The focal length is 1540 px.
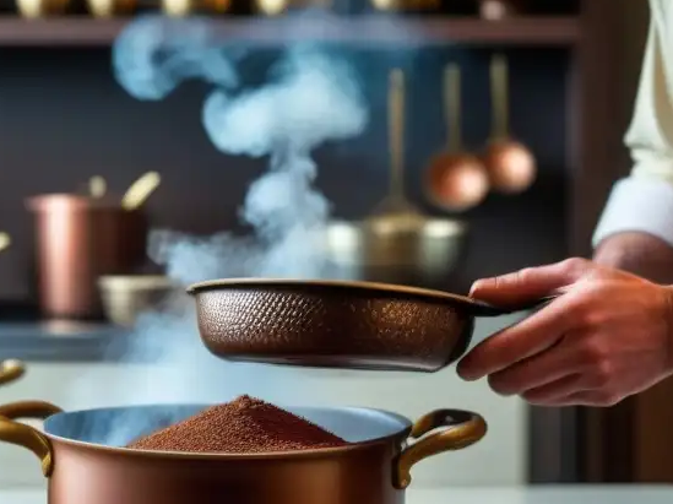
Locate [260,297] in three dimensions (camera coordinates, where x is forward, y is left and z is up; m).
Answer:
(1.13, 0.06, -0.03)

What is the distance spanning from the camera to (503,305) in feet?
3.91

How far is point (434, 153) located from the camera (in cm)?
350

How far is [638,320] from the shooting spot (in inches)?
51.2

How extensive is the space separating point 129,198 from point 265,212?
444 millimetres

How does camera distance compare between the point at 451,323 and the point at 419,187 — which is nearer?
the point at 451,323

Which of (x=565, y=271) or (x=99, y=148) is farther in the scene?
(x=99, y=148)

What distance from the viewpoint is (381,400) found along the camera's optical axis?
9.61 ft

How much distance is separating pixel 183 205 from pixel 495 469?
0.99 meters

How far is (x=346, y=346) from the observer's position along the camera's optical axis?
3.69 ft

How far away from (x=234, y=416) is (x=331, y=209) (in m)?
2.38

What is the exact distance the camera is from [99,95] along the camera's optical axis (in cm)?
352

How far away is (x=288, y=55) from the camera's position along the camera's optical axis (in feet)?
11.3

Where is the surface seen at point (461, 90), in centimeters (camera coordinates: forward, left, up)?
(353, -28, 37)

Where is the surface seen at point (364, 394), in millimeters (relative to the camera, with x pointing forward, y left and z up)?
(2927, -54, -270)

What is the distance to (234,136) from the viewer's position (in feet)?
11.5

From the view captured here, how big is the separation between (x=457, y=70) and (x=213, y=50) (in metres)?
0.55

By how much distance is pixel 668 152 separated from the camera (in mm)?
2005

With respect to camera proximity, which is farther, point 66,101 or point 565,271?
point 66,101

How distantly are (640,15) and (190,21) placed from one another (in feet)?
3.06

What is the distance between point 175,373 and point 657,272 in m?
1.48
